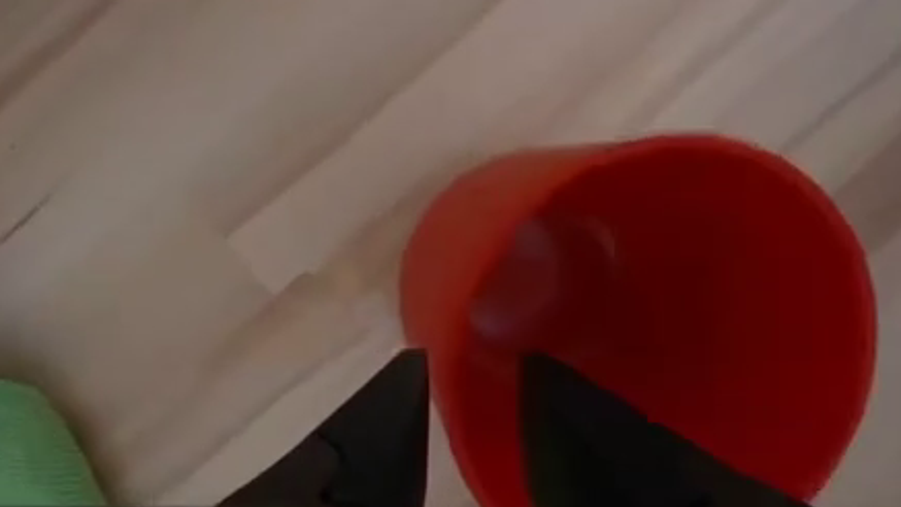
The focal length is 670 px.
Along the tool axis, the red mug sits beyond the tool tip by six centimetres.
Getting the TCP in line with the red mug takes five centimetres right and zero centimetres up.
